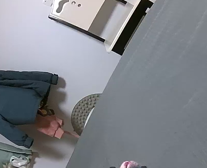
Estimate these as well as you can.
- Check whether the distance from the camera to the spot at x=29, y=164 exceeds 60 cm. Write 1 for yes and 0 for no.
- 1
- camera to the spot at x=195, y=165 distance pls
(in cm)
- 10.9 cm
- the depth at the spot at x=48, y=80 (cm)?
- 147.7 cm
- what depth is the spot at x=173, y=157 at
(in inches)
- 5.3 in
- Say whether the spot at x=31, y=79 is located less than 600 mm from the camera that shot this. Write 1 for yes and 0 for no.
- 0
